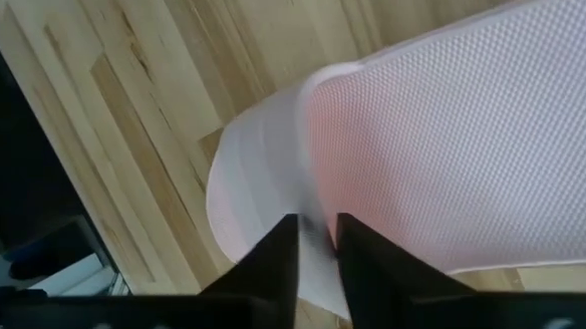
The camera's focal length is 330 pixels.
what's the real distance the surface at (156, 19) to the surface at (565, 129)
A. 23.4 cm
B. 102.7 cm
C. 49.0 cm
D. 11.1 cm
A
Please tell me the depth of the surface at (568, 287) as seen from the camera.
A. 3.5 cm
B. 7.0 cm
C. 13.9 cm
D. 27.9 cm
C
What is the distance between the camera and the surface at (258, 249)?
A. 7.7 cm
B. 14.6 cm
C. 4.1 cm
A
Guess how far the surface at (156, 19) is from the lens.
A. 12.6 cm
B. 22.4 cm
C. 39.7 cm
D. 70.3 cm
B
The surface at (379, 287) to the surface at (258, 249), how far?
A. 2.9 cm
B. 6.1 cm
A
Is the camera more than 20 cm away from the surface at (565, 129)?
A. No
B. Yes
A
